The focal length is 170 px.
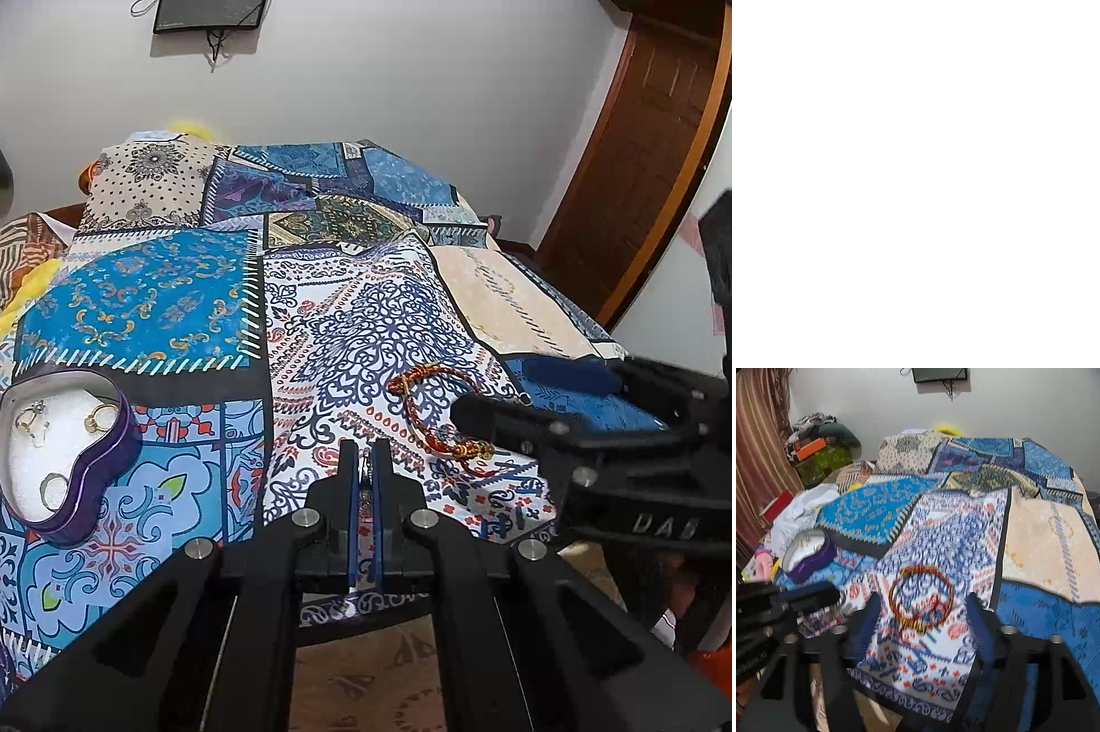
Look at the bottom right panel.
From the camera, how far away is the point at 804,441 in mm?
1071

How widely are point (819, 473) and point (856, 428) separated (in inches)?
22.79

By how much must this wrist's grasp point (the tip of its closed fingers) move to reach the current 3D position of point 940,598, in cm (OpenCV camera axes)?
(1.6, 0.3, 2.0)

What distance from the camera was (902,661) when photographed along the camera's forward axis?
0.356 ft

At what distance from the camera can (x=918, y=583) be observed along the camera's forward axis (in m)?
0.16

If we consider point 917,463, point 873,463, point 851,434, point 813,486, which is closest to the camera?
point 917,463

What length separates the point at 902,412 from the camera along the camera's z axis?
1113 millimetres

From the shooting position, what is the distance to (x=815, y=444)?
1100mm

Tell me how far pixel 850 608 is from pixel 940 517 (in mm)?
186

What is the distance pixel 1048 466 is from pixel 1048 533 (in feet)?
1.48

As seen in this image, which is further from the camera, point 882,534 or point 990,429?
point 990,429

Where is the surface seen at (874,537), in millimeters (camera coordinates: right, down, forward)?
(-72, -20, 279)

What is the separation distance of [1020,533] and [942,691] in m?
0.20

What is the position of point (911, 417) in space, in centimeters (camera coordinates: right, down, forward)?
(-5.7, -110.8, 113.9)

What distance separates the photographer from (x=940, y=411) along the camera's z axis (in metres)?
1.04

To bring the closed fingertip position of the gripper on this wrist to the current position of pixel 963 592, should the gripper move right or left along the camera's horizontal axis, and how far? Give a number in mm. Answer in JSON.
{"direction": "right", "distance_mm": 37}

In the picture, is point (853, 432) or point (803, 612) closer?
point (803, 612)

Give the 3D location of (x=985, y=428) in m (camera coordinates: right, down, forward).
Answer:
(0.520, -0.949, 1.031)

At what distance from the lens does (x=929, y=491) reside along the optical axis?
1.141 feet

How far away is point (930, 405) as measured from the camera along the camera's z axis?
1.02 meters

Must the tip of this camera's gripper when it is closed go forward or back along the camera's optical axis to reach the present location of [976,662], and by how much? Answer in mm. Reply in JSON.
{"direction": "back", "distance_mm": 32}

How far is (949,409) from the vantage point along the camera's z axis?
3.283 feet

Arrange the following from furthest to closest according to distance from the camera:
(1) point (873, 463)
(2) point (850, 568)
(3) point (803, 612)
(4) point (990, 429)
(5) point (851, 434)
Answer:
(5) point (851, 434), (4) point (990, 429), (1) point (873, 463), (2) point (850, 568), (3) point (803, 612)

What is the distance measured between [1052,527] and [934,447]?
19.64 inches

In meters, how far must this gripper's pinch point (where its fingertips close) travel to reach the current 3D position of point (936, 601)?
0.02

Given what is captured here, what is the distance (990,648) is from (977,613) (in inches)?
1.17
